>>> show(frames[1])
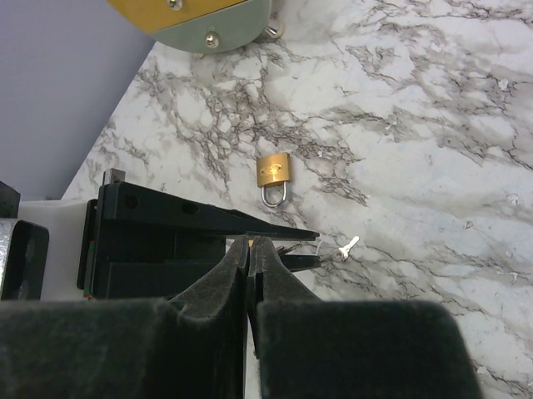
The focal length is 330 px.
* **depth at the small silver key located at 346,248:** 37.7 centimetres.
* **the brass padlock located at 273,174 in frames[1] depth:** 42.9 centimetres.
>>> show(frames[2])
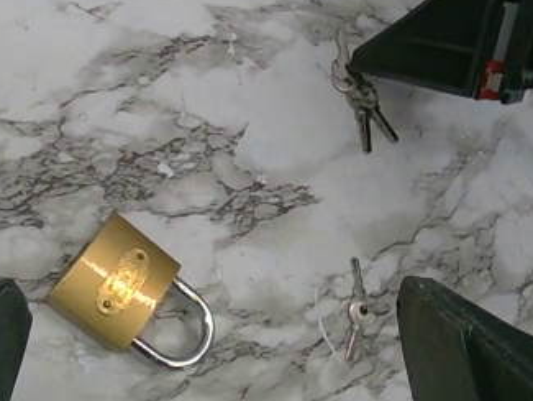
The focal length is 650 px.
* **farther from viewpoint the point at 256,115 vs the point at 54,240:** The point at 256,115.
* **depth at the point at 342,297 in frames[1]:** 36.8 centimetres.
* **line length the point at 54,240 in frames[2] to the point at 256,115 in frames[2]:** 13.3 centimetres.
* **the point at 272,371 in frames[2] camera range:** 31.3 centimetres.
